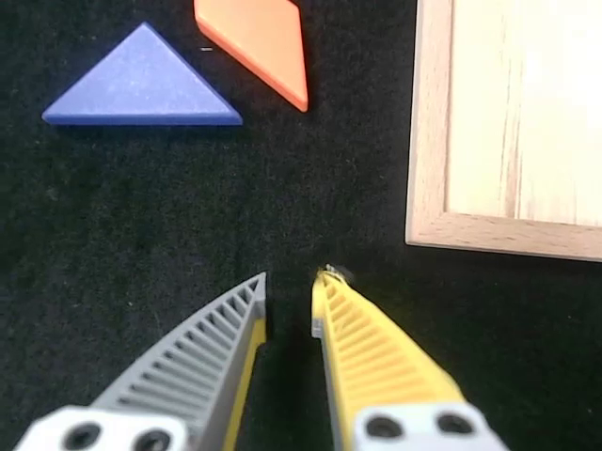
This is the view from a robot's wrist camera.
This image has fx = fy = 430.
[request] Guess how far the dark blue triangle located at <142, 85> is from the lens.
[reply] 13.8 cm
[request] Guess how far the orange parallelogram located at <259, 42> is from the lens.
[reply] 13.8 cm
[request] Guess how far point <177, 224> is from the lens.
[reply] 14.1 cm
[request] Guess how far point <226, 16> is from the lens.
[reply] 14.0 cm
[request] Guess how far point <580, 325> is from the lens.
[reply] 13.2 cm
